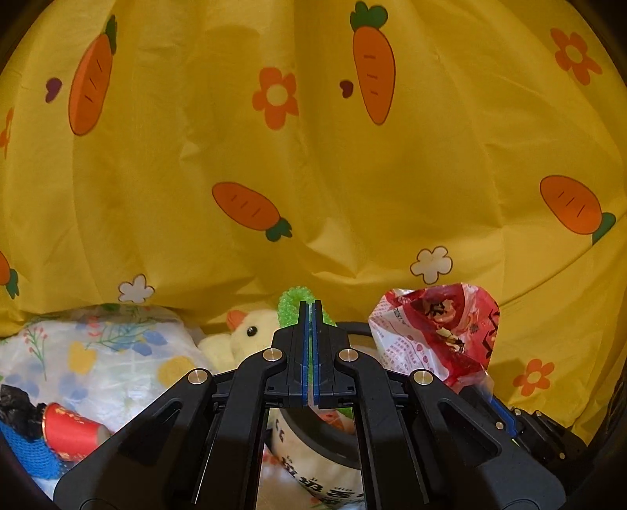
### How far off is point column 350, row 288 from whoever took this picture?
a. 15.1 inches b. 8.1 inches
a

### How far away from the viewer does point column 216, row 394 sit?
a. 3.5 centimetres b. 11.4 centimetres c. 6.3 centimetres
c

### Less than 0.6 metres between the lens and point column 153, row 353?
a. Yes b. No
a

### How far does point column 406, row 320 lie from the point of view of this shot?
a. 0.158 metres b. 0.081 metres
a

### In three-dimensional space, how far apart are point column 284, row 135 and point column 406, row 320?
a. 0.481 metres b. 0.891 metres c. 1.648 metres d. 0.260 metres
d

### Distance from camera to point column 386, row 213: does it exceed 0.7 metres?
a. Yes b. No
b

